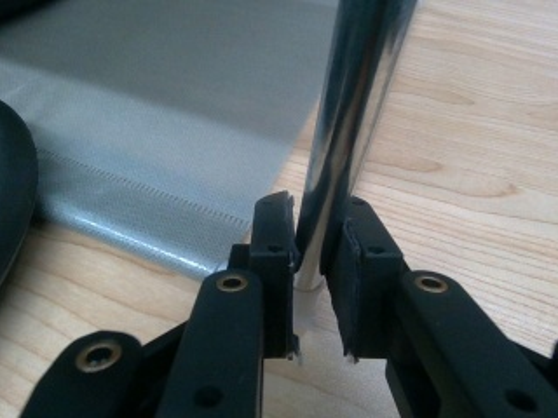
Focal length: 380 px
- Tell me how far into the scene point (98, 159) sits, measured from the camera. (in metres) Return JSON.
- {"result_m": 0.165}
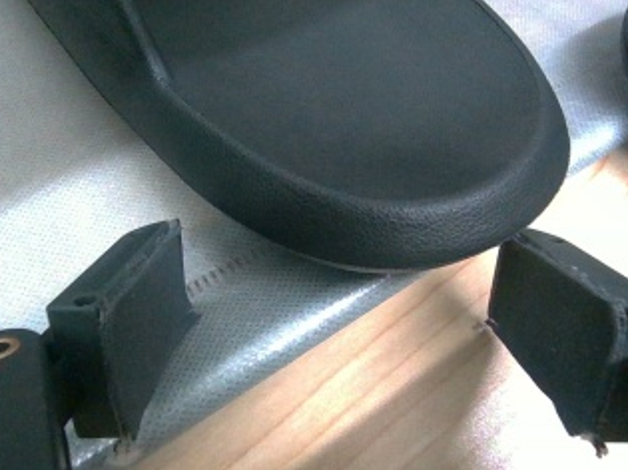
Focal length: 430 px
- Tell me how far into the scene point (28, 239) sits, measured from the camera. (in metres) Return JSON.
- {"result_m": 0.110}
